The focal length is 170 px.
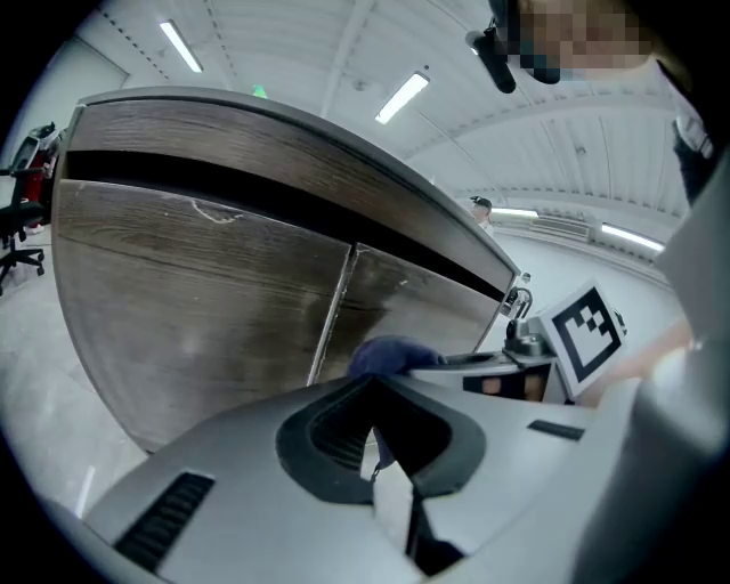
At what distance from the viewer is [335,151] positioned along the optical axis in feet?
0.396

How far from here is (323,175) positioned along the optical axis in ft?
0.412

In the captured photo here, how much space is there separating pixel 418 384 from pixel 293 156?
18.4cm

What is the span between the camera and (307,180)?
12.3 cm

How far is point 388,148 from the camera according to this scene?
297.4cm

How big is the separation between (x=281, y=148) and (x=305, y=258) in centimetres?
9.5

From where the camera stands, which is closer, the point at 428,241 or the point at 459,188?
the point at 428,241

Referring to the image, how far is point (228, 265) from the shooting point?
0.125 m

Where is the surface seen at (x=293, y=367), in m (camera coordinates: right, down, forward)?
(-0.091, 0.094, 0.194)

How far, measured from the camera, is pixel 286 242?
139 millimetres

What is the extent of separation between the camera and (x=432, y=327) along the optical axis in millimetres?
267

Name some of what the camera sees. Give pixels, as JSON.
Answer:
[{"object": "small green sign", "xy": [261, 91]}]

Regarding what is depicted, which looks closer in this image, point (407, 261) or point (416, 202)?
point (416, 202)

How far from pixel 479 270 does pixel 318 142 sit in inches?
11.09

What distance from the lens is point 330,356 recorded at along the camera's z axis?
209 mm

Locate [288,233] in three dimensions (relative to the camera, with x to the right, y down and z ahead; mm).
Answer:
(-68, -51, 137)

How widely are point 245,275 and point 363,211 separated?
0.121 metres

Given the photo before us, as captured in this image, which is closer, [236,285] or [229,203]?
[229,203]
